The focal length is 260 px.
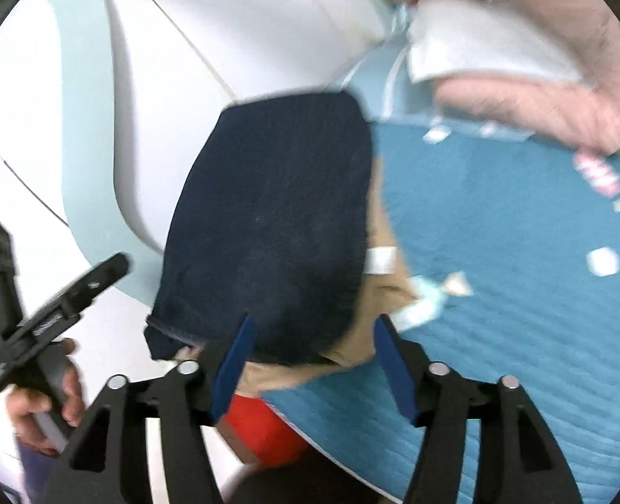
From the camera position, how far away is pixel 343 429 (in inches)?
10.37

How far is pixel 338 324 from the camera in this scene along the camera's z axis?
21.9 centimetres

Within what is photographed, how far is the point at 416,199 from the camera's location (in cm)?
39.2

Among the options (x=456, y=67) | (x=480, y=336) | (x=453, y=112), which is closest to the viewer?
(x=480, y=336)

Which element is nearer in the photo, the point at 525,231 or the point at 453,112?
the point at 525,231

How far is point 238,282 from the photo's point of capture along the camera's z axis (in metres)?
0.249

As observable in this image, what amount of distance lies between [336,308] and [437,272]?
17.6 cm

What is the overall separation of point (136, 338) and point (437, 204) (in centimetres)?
62.4

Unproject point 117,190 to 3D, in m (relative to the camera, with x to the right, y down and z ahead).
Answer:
(-0.324, -0.104, 0.335)

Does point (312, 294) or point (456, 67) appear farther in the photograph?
point (456, 67)

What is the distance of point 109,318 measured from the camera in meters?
0.374

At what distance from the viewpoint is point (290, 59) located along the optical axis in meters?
0.473

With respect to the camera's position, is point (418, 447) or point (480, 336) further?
point (480, 336)

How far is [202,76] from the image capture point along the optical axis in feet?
1.219

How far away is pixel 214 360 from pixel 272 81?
0.571m

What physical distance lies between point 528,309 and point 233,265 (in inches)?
13.83

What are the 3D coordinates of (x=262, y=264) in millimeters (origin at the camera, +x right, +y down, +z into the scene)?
(-47, 12, 249)

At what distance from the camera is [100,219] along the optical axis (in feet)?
1.003

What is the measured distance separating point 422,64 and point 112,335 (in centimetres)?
77.4

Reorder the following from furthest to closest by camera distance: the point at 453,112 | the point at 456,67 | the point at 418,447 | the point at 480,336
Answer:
the point at 453,112, the point at 456,67, the point at 480,336, the point at 418,447

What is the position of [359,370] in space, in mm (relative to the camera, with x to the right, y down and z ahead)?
(62, 150, 299)

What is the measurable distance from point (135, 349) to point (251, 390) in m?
0.345

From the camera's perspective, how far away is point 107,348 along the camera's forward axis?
377 mm
